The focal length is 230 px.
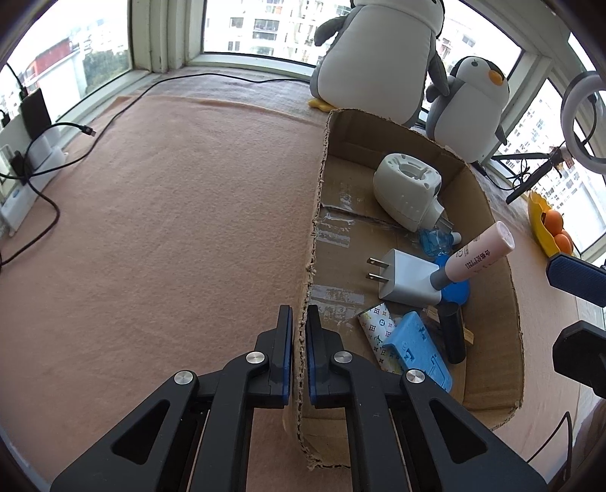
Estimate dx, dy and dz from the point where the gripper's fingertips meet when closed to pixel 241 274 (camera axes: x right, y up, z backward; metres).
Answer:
(-0.040, 0.019, -0.028)

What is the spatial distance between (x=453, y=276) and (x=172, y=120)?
34.2cm

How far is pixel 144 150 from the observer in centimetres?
20.0

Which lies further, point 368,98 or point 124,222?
point 368,98

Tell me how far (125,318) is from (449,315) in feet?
0.729

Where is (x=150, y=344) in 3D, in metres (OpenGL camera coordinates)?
(-0.097, -0.060, -0.121)

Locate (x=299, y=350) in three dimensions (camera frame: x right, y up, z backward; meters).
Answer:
(0.000, -0.037, -0.082)

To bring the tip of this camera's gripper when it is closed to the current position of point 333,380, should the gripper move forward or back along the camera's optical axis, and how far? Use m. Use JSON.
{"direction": "back", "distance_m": 0.061}

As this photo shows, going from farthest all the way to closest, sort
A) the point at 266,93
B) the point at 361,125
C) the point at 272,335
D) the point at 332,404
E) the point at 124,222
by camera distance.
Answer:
the point at 266,93, the point at 361,125, the point at 124,222, the point at 272,335, the point at 332,404

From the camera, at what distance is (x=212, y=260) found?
0.521 feet

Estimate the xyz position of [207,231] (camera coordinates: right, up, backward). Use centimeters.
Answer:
(-7.0, 1.6, -16.9)

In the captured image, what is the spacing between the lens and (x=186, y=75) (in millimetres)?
318

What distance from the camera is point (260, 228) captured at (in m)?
0.180

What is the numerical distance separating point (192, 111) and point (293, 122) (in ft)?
0.455

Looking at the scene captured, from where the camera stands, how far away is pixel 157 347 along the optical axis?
121mm

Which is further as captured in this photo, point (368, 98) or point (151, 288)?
point (368, 98)

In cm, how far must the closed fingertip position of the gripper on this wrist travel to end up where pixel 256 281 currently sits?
4.3

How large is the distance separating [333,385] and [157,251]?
0.498 ft

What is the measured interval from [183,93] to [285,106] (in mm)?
171

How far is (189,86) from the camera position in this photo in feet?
0.957

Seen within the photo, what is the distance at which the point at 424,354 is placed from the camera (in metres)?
0.131

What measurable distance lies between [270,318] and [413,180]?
146 millimetres

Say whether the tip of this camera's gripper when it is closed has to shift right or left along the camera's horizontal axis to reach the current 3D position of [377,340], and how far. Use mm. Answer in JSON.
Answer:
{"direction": "right", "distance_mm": 50}

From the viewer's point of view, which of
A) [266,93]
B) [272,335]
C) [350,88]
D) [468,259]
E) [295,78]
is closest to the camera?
[272,335]

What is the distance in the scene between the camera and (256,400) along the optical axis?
6.5cm

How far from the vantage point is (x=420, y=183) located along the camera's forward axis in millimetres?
156

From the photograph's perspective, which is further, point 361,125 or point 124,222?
point 361,125
